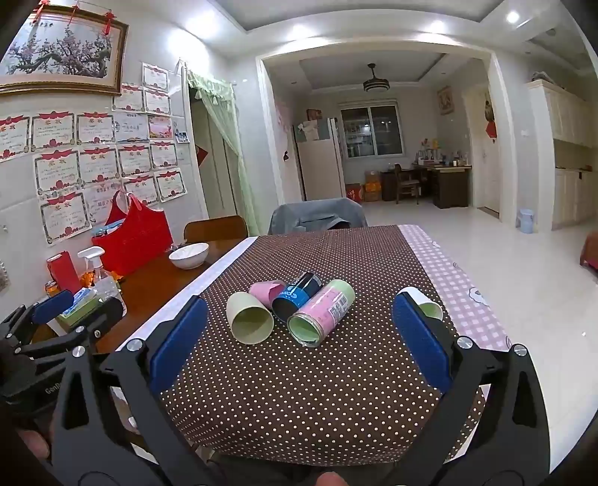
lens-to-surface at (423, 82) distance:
3.62 metres.
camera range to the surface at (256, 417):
0.23 metres.
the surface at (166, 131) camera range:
1.32 metres.
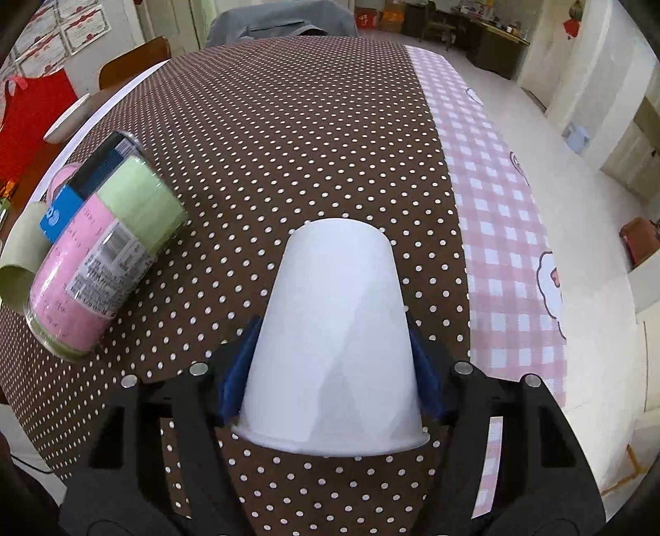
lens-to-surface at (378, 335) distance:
0.08 metres.
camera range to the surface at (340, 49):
0.35 metres.
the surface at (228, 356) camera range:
0.08 metres.
